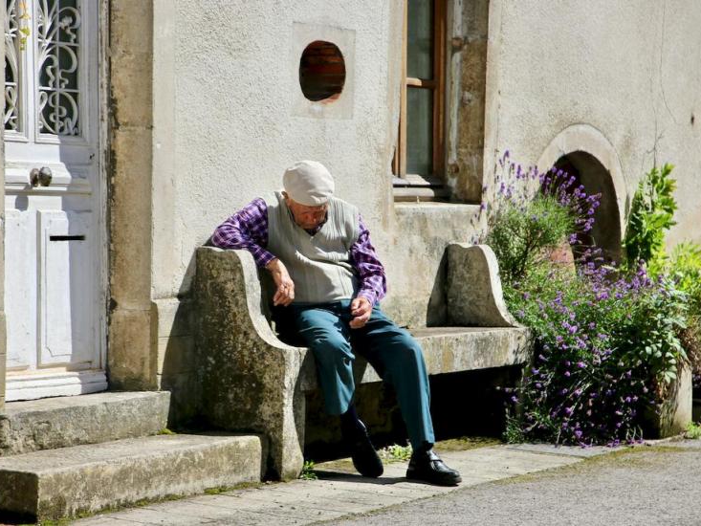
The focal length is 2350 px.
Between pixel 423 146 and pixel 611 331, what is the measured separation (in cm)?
240

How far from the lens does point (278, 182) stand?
12.7 meters

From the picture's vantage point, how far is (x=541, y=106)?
16557 millimetres

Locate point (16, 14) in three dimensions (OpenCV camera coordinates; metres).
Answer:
(-1.52, -1.13, 10.67)

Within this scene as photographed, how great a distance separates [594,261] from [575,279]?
8.91ft

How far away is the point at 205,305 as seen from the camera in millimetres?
11627

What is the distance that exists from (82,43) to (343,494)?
2.49m

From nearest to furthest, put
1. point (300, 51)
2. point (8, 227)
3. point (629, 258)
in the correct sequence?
1. point (8, 227)
2. point (300, 51)
3. point (629, 258)

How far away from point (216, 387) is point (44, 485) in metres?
2.49

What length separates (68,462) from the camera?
9.63 metres

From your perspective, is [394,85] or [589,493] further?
[394,85]

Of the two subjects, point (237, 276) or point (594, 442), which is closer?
point (237, 276)

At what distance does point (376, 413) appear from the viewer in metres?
14.1

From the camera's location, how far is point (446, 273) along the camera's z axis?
14872mm

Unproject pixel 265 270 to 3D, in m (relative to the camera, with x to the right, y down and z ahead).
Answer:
(-0.43, 0.04, 11.93)

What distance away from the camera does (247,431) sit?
11.3 meters

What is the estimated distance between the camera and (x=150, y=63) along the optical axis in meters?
11.2

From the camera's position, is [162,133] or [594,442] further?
[594,442]

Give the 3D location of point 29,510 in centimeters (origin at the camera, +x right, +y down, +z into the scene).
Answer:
(-126, 97, 918)

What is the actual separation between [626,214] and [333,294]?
23.2 ft

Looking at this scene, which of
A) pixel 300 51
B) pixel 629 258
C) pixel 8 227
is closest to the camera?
pixel 8 227

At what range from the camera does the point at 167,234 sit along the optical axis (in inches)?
450

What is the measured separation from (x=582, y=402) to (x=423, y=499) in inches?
128
